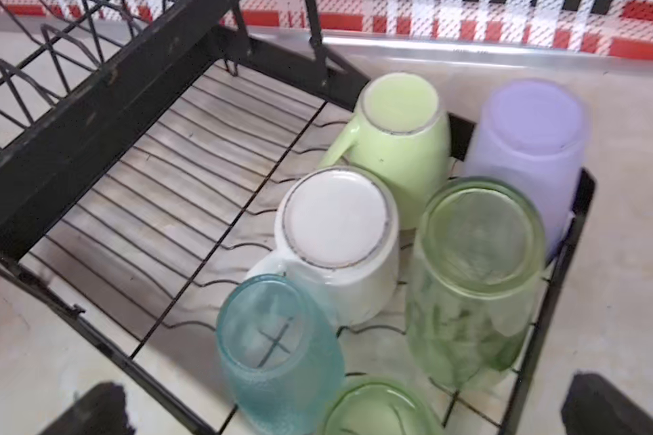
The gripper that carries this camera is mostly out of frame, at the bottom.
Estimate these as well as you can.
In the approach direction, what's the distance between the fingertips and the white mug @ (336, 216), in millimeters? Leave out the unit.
196
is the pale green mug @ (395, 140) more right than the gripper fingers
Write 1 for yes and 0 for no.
1
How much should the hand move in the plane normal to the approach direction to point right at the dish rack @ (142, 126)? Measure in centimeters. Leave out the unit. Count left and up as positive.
(21.2, -9.3)
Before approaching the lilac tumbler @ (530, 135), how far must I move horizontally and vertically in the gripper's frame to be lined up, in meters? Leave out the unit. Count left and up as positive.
(-0.109, -0.020)
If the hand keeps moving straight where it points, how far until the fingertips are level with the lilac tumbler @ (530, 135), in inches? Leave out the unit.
7.4
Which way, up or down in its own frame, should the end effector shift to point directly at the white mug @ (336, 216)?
down
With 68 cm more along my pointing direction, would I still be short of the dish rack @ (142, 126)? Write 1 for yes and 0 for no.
0
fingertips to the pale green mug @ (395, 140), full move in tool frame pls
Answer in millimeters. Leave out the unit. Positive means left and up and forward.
(-34, -41, 226)
